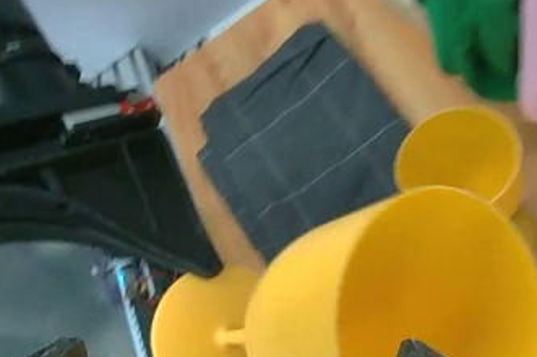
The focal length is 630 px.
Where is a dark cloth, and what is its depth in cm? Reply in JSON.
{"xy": [305, 138], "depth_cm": 67.5}
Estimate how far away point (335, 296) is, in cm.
17.6
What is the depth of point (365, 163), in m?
0.634
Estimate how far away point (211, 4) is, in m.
0.850
